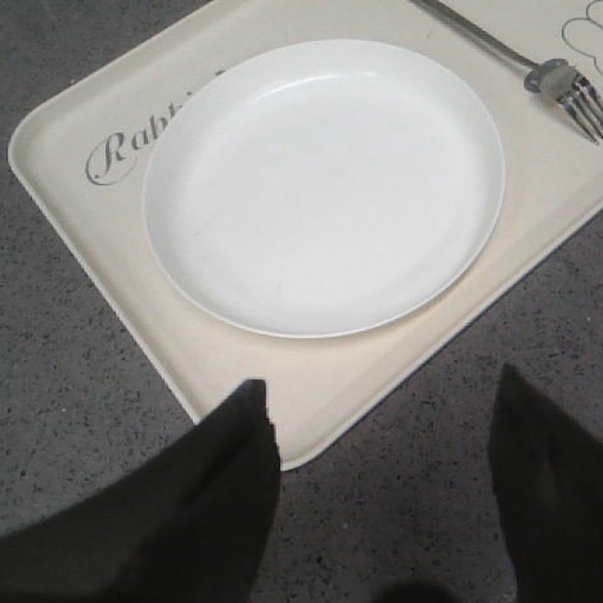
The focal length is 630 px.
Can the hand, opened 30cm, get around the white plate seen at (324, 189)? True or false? True
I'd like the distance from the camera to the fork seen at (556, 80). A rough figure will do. 35cm
